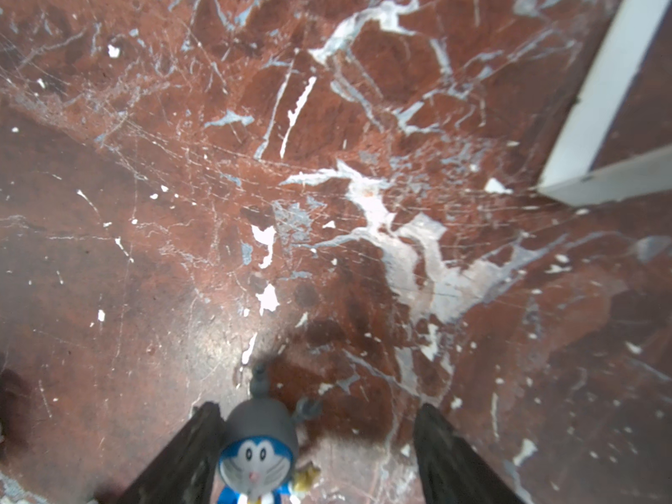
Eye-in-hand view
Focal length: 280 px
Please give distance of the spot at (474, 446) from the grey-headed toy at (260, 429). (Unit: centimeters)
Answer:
7.9
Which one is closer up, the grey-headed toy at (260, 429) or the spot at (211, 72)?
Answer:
grey-headed toy at (260, 429)
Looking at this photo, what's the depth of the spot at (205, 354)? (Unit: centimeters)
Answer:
12.0
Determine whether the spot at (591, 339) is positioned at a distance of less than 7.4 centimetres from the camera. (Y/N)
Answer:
N.
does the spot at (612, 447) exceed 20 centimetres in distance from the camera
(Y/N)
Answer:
N.
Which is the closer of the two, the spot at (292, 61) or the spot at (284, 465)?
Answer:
spot at (284, 465)
